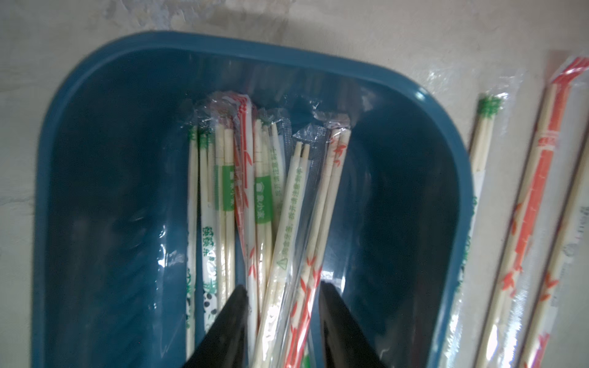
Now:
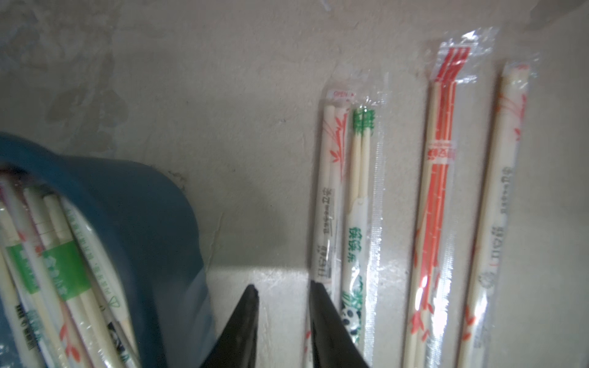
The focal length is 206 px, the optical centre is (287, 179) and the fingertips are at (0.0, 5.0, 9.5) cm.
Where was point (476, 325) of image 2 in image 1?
[555, 287]
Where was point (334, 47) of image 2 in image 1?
[475, 44]
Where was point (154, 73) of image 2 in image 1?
[321, 44]
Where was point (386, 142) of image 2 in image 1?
[504, 128]
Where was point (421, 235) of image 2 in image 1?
[522, 208]
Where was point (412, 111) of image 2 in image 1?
[527, 105]
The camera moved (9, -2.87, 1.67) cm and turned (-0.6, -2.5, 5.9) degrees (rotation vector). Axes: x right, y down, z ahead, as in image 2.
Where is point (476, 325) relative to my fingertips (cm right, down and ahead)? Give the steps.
In image 1: (555, 287)
Lens distortion: small
Without the rotation = (555, 287) rotated by (0.6, 2.5, -5.9) degrees = (590, 261)
Shift in x = 590 - 476 = 114 px
Pixels from centre = 590 - 287 = 303 px
Depth = (focal length × move right - pixels from centre × move ahead) / shift = (206 × 9 - 303 × 1.67) / 114 = (1854 - 506.01) / 114 = 1347.99 / 114 = 11.8 cm
Right of the camera ≈ 10.8 cm
Down from the camera ≈ 7.8 cm
From the fingertips = (right, down, depth) - fingertips = (10.8, 7.8, 11.8) - (0.0, 5.0, 9.5) = (10.8, 2.8, 2.3) cm
Is that point where the fingertips would close? no
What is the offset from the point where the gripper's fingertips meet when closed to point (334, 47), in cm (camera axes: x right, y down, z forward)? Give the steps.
In image 1: (475, 44)
Lens distortion: small
Without the rotation = (475, 44) rotated by (0.6, 2.5, -5.9) degrees = (478, 15)
Shift in x = 478 - 334 = 144 px
Pixels from centre = 478 - 287 = 191 px
Depth = (focal length × move right - pixels from centre × move ahead) / shift = (206 × 9 - 191 × 1.67) / 144 = (1854 - 318.97) / 144 = 1535.03 / 144 = 10.7 cm
Right of the camera ≈ 2.4 cm
Down from the camera ≈ -6.5 cm
From the fingertips = (right, down, depth) - fingertips = (2.4, -6.5, 10.7) - (0.0, 5.0, 9.5) = (2.4, -11.5, 1.2) cm
Is that point where the fingertips would close? no
